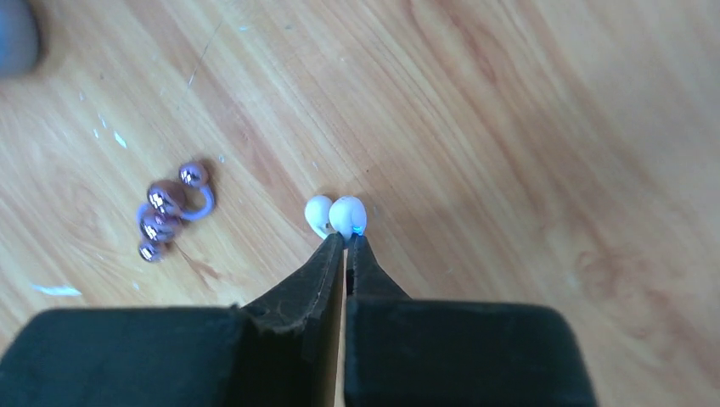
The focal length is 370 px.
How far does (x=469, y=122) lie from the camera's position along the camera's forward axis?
0.470 feet

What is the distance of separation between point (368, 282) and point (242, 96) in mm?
108

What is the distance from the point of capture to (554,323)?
34mm

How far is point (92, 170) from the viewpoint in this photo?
0.601 feet

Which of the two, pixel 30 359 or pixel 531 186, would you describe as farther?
pixel 531 186

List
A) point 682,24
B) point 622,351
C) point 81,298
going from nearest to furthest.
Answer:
point 682,24
point 622,351
point 81,298

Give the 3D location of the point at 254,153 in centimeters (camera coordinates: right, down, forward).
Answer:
(-4.6, -2.1, 16.4)

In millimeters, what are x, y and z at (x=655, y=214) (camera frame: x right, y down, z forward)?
(115, 5, 139)

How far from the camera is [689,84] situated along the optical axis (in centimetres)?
12.6

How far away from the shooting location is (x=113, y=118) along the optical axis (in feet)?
0.57

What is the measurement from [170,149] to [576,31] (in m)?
0.18

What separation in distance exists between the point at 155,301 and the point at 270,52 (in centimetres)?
14.6

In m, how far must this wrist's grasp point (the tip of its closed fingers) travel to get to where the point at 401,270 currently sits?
0.03

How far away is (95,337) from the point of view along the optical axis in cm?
3.3

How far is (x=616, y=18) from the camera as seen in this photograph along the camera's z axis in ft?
0.41

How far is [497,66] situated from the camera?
136mm

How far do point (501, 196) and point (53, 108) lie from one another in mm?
216

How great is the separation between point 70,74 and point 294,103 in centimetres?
11.2

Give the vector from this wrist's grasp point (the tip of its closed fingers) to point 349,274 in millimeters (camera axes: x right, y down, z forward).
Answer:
(4, 2, -50)

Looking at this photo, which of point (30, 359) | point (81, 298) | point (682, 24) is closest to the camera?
point (30, 359)

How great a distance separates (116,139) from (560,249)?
20.9 cm

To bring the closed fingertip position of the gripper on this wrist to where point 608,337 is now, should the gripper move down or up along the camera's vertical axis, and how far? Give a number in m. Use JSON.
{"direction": "down", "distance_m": 0.040}

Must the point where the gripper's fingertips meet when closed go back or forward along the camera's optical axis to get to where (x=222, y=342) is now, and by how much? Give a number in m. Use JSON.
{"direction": "back", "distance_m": 0.114}

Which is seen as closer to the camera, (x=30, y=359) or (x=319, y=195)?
(x=30, y=359)

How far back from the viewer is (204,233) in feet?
0.59

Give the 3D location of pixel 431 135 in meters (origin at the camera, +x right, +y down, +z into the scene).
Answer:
(0.030, -0.027, 0.147)
